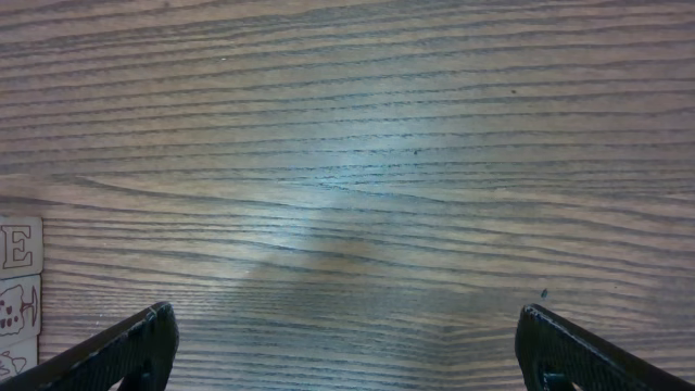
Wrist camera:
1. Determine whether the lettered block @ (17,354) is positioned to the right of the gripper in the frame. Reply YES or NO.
NO.
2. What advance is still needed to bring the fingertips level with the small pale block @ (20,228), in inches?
3.0 inches.
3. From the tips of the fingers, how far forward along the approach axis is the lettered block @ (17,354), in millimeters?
48 millimeters.
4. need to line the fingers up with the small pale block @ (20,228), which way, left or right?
Left.
